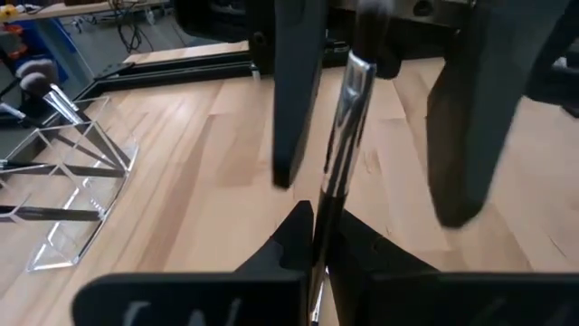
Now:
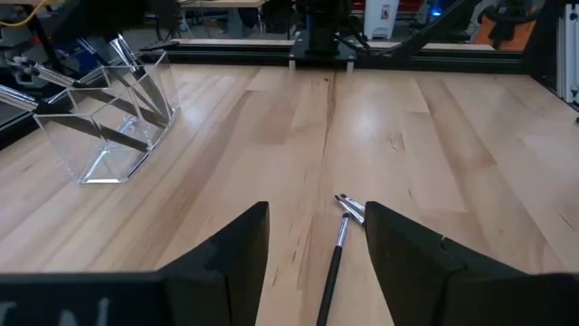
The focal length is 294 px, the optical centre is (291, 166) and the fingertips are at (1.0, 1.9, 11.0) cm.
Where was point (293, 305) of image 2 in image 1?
out of view
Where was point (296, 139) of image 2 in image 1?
[264, 177]
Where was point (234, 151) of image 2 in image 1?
[200, 201]
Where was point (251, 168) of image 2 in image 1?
[218, 221]
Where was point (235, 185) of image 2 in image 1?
[202, 246]
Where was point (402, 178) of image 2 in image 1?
[379, 213]
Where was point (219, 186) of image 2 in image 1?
[185, 251]
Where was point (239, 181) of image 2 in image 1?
[206, 240]
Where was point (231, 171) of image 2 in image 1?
[197, 228]
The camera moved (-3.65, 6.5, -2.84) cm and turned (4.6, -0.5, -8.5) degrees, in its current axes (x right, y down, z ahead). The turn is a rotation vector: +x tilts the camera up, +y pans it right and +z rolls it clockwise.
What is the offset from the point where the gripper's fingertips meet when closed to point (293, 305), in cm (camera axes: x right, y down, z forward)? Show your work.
Match in image 1: out of view, so can't triangulate
Estimated depth ≈ 19.9 cm
Right of the camera = (x - centre x) · depth / focal length = (293 - 291) · 19.9 / 294 = 0.1 cm
Down from the camera = (y - centre y) · depth / focal length = (305 - 166) · 19.9 / 294 = 9.4 cm
Offset = (right, down, depth) - fingertips = (0.1, 9.4, 19.9) - (1.0, 1.9, 11.0) = (-0.9, 7.5, 8.9) cm
Between the fingers? no
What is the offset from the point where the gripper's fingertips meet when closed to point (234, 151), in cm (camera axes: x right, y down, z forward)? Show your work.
Match in image 1: (200, 201)
Lens distortion: small
With the camera's turn undone = (200, 201) rotated by (-4.6, 0.5, 8.5) degrees = (196, 211)
Shift in y = 211 - 151 = 60 px
Pixels from centre = 211 - 166 = 45 px
Depth = (focal length · move down - pixels from centre · move ahead) / shift = (294 · 6.5 - 45 · (-2.84)) / 60 = (1911 - (-127.8)) / 60 = 2038.8 / 60 = 34.0 cm
Right of the camera = (x - centre x) · depth / focal length = (234 - 291) · 34.0 / 294 = -6.6 cm
Down from the camera = (y - centre y) · depth / focal length = (151 - 166) · 34.0 / 294 = -1.7 cm
Offset = (right, down, depth) - fingertips = (-6.6, -1.7, 34.0) - (1.0, 1.9, 11.0) = (-7.6, -3.6, 23.0) cm
Between the fingers? no
